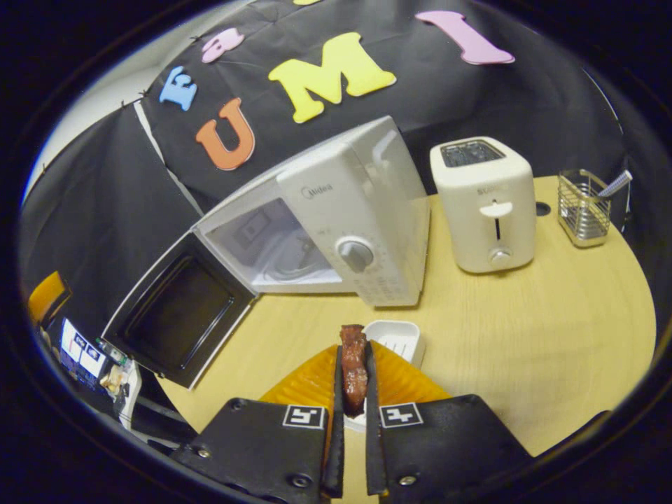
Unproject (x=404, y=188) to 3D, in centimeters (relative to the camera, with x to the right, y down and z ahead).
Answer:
(9.7, -10.3, 29.7)

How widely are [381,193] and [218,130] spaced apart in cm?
86.4

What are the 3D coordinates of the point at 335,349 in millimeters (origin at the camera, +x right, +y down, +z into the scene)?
(-1, 69, 127)

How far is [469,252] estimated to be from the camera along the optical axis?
10.25 inches

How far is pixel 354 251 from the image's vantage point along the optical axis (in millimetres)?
227

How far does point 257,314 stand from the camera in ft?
1.53

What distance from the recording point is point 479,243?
0.24m

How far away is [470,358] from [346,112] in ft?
2.27

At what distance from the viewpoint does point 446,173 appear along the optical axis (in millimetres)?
220

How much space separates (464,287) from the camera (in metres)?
0.27

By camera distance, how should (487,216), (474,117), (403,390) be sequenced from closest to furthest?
(403,390), (487,216), (474,117)

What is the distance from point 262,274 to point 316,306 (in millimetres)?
179

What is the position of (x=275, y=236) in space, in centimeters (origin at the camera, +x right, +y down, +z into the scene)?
(-16.3, -4.8, 58.7)

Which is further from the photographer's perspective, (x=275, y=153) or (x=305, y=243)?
(x=275, y=153)

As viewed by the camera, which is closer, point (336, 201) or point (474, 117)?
point (336, 201)

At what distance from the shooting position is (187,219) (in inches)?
38.42

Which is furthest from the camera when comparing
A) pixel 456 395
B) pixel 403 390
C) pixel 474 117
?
pixel 474 117

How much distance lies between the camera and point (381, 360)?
0.365 ft

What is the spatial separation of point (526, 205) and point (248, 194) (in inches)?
13.55

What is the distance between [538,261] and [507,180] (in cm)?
16.2

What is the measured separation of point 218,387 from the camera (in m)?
0.32

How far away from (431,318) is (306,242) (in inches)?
13.39

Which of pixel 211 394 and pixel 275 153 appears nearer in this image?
pixel 211 394
